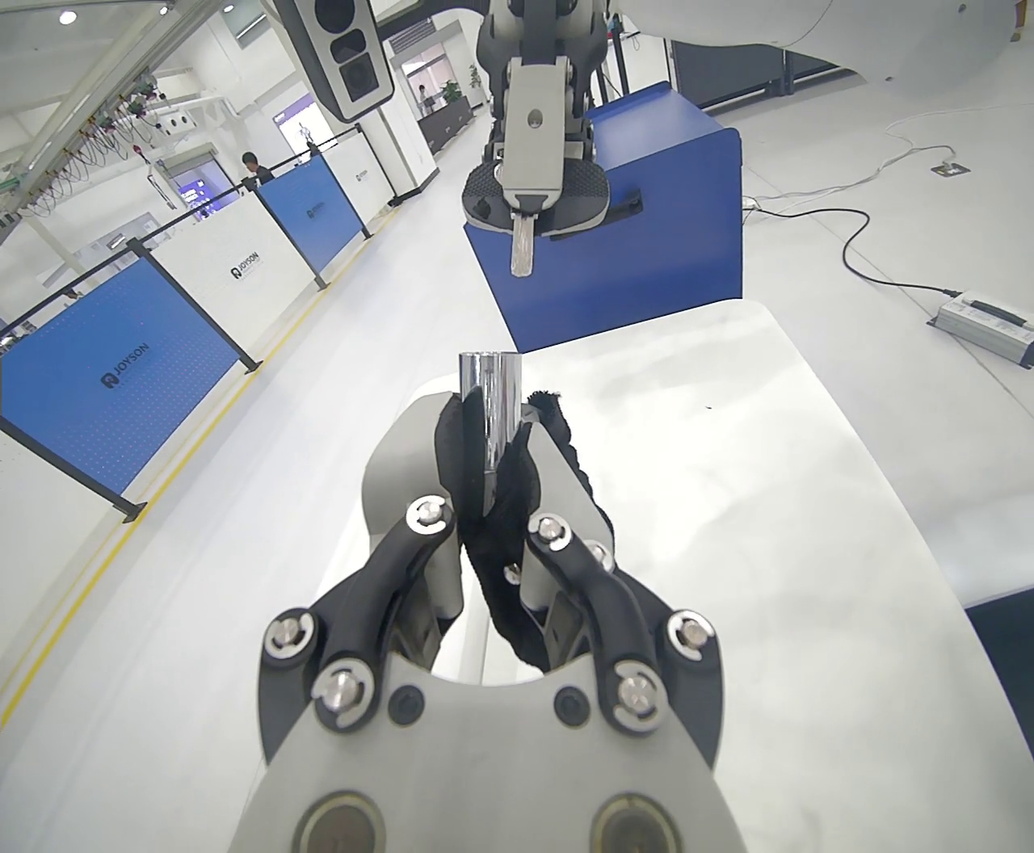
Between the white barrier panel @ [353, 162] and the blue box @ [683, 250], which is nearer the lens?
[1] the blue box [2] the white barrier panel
[1]

